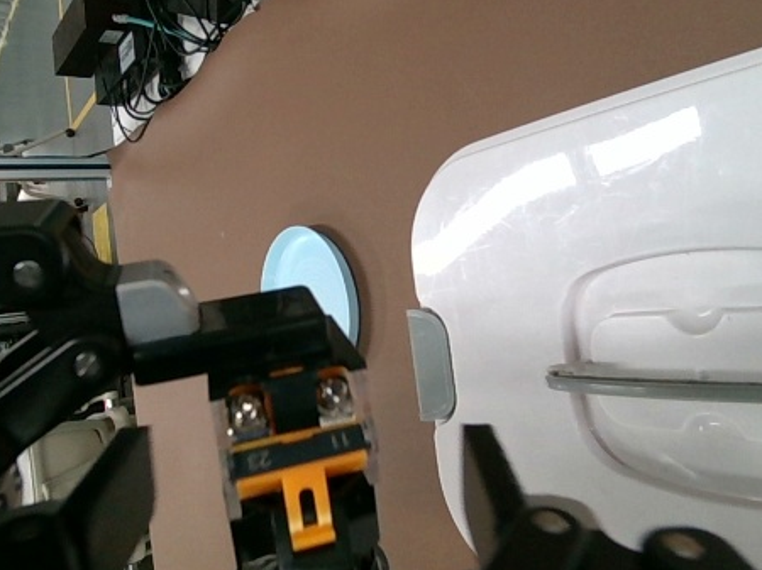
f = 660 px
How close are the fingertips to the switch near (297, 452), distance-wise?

1.1 in

